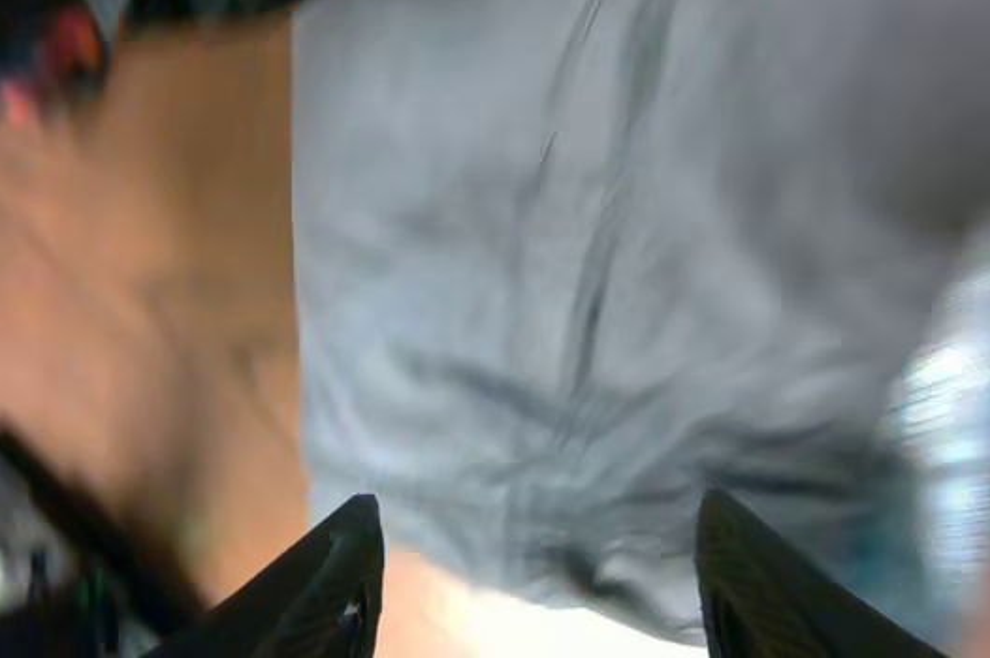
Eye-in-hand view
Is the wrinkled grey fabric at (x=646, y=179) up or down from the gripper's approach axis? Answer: Up.
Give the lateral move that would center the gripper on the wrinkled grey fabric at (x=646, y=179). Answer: 4.3cm to the right.
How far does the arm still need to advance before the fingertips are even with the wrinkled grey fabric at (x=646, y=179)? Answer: 17.0cm.
